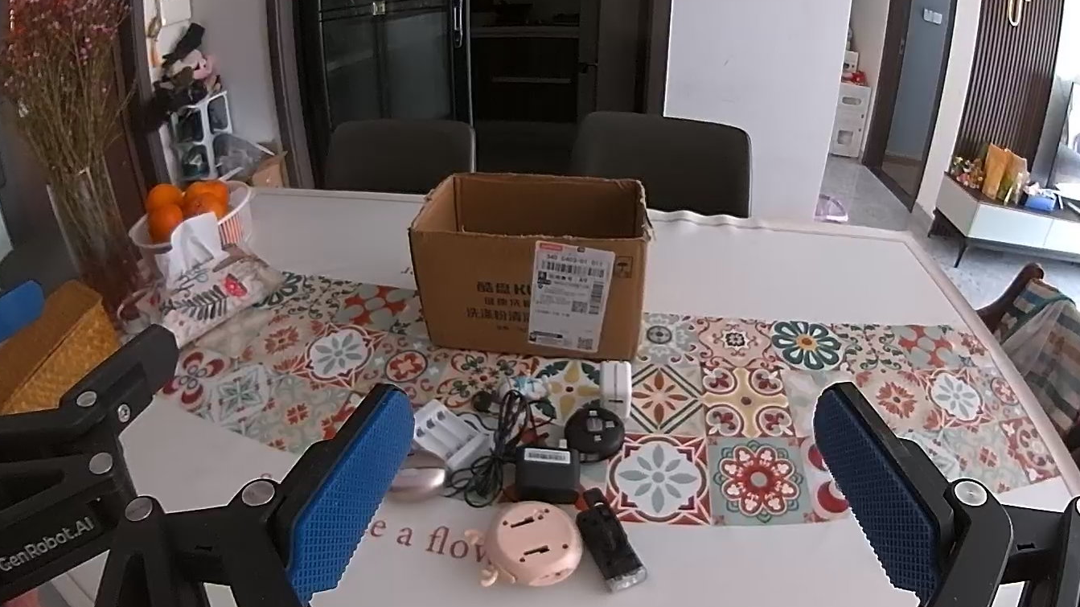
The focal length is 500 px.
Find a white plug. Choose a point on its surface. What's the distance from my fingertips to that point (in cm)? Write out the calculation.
Where the fingertips would meet: at (617, 383), depth ≈ 12.9 cm
White plug: at (615, 387), depth ≈ 44.1 cm
Forward = object depth - fingertip depth = 44.1 - 12.9 = 31.2 cm
Right of the fingertips ≈ 0.1 cm
Down from the fingertips ≈ 9.1 cm
Straight-line distance = √(forward² + right² + down²) = √(31.2² + 0.1² + 9.1²) = 32.5 cm
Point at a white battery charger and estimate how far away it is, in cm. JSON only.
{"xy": [450, 431], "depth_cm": 42.6}
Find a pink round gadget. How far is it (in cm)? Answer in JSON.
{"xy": [535, 543], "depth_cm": 30.8}
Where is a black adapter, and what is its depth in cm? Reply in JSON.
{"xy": [547, 471], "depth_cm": 37.1}
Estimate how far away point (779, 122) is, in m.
1.601
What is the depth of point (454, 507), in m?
0.360
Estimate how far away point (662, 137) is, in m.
1.013
